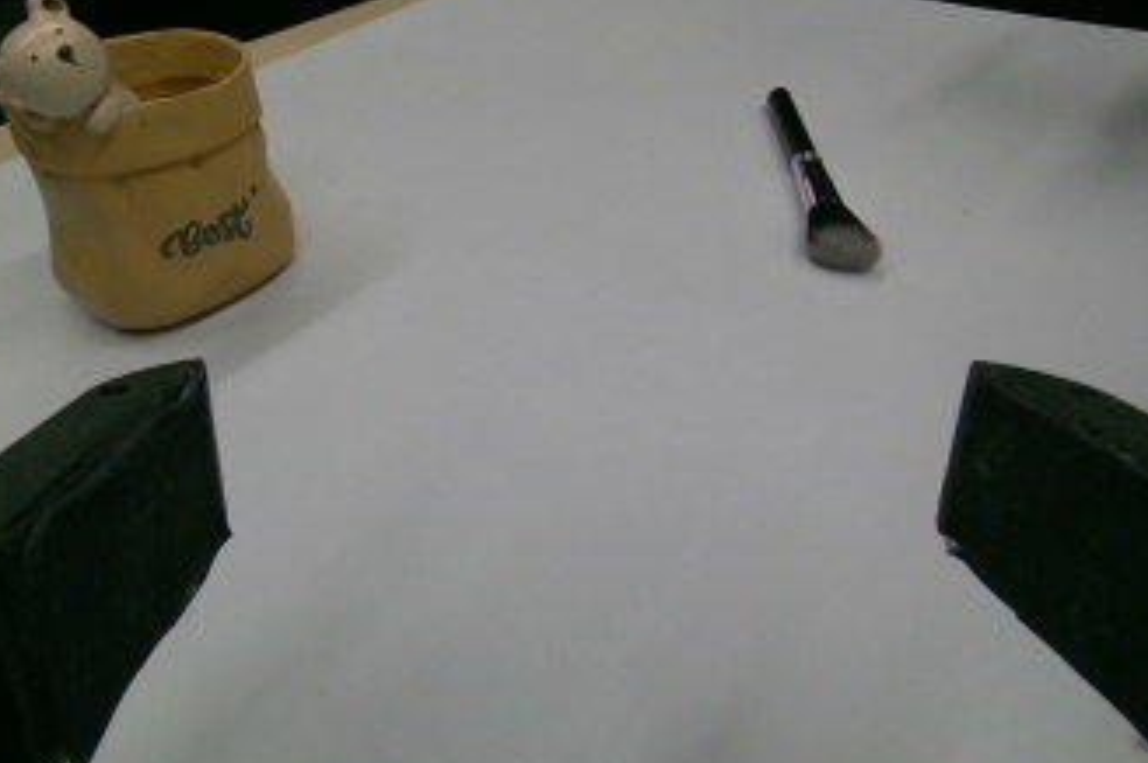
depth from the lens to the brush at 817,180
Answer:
31.6 centimetres.
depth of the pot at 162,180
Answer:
23.6 centimetres.
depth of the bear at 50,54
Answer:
20.0 centimetres.
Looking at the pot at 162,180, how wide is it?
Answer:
7.4 centimetres.
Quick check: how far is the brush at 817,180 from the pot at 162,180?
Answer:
24.9 centimetres.
